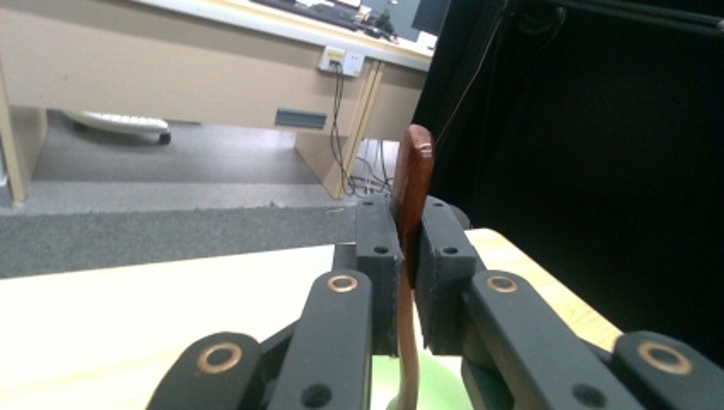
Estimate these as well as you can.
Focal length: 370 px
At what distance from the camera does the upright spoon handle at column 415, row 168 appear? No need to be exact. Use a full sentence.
Seen from the camera, the upright spoon handle at column 415, row 168 lies at a depth of 9 centimetres.
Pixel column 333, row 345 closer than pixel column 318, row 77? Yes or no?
Yes
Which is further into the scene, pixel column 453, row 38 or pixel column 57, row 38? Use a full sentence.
Ranking pixel column 453, row 38 and pixel column 57, row 38 by depth, the farther comes out as pixel column 453, row 38.
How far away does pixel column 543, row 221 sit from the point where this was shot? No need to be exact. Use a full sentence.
The depth of pixel column 543, row 221 is 131 centimetres.
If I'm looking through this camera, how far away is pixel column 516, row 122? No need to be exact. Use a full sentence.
Pixel column 516, row 122 sits 142 centimetres from the camera.
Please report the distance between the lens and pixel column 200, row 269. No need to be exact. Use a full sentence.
In this image, the depth of pixel column 200, row 269 is roughly 35 centimetres.
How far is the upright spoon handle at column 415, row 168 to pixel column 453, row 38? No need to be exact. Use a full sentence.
A straight line from the upright spoon handle at column 415, row 168 to pixel column 453, row 38 would be 136 centimetres long.
